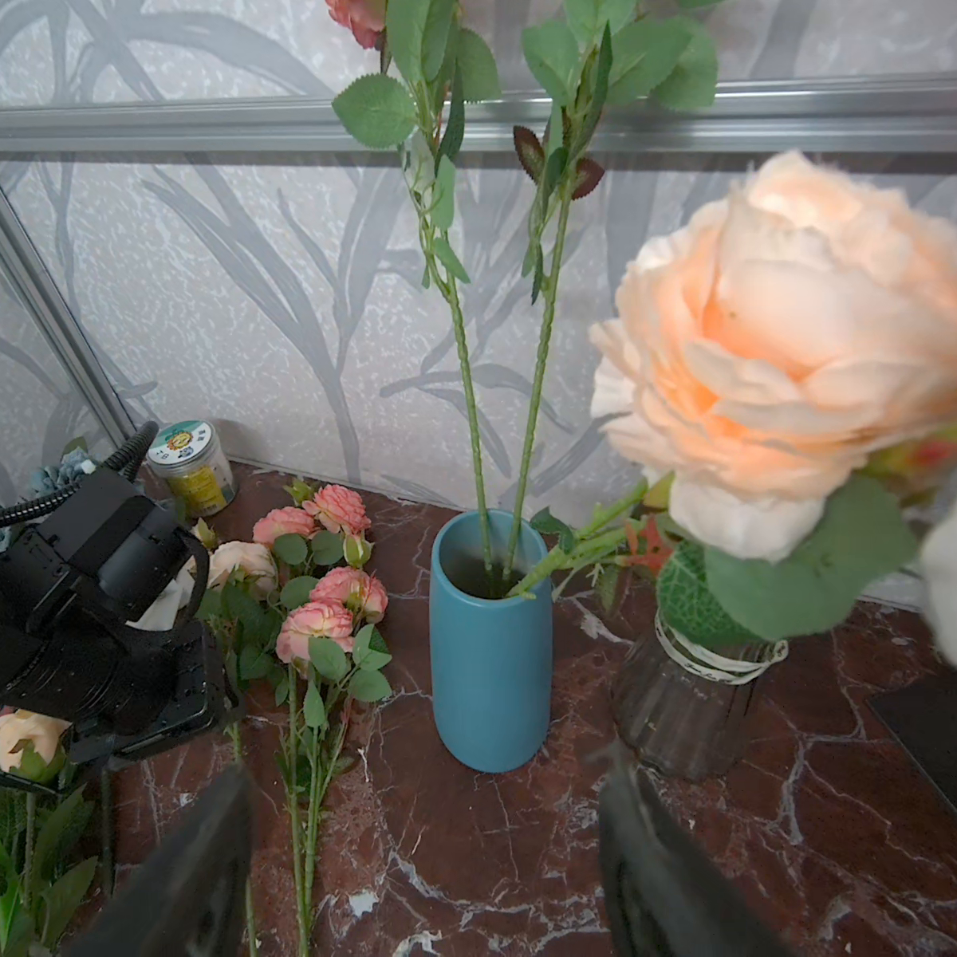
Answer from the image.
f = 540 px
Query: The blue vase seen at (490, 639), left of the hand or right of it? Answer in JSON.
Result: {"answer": "right"}
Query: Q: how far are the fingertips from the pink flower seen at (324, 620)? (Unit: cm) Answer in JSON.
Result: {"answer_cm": 41.0}
